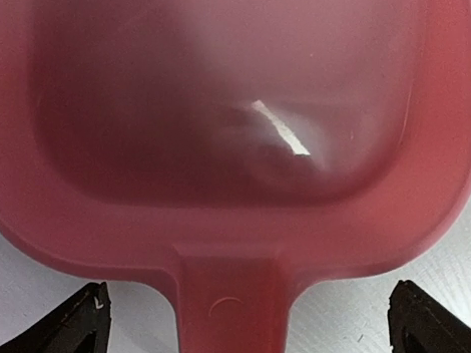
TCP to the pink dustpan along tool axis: 3.1 cm.
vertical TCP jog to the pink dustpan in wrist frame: Up by 5.5 cm.
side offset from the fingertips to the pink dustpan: Left by 0.8 cm.
